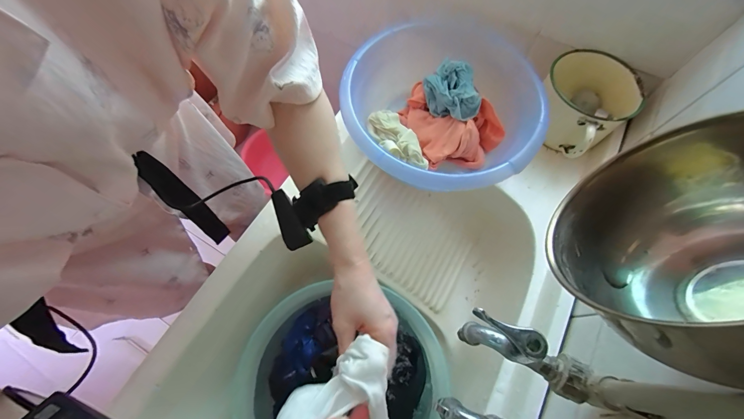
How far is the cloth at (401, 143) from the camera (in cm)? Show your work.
Edge pixels: (373, 112), (424, 169)
Real size ≈ 12.7 cm
Size in the image = sqrt((424 - 373)^2 + (169 - 112)^2) = 76 px
Focal length ≈ 310 px
Depth = focal length * real size / size in the image = 310 * 12.7 / 76 = 51.8 cm
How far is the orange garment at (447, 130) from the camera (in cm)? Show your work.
Edge pixels: (401, 123), (501, 123)
Real size ≈ 17.7 cm
Size in the image = 501 - 401 = 100 px
Depth = focal length * real size / size in the image = 310 * 17.7 / 100 = 54.9 cm
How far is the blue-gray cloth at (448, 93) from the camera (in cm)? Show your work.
Edge pixels: (457, 60), (457, 120)
Real size ≈ 10.0 cm
Size in the image = 120 - 60 = 60 px
Depth = focal length * real size / size in the image = 310 * 10.0 / 60 = 51.7 cm
